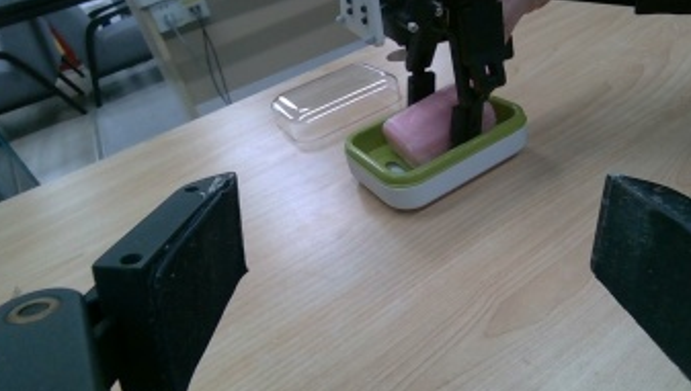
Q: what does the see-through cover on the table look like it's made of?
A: clear plastic
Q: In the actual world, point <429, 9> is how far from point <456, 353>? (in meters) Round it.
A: 0.20 meters or so.
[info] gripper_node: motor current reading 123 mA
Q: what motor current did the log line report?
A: the log reported a motor current of 123 mA.
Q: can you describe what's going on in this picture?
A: a black robotic gripper is holding a pink bar at a green and white dish on a light wooden table, with a clear cover lying nearby. two dark gripper jaws frame the view at the left and right edges. some dark chairs and cables are visible in the background.
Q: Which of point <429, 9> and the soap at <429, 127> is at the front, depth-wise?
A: It's point <429, 9>.
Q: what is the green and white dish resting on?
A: the wooden table
